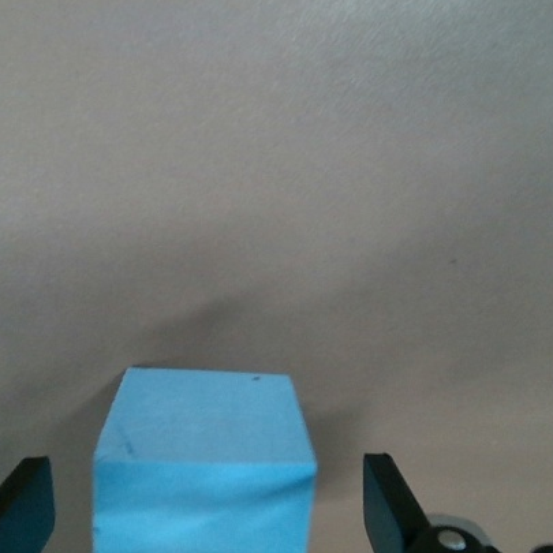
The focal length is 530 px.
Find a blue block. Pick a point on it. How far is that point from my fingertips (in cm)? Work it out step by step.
Where the fingertips would meet: at (209, 464), depth ≈ 16.4 cm
Blue block: at (205, 462), depth ≈ 13.6 cm
Forward = object depth - fingertip depth = 13.6 - 16.4 = -2.8 cm
Right of the fingertips ≈ 0.1 cm
Down from the fingertips ≈ -1.1 cm
Distance = sqrt(forward^2 + right^2 + down^2) = sqrt((-2.8)^2 + 0.1^2 + (-1.1)^2) = 3.0 cm
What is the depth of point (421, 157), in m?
0.179
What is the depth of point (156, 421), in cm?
15.4
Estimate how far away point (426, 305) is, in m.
0.191
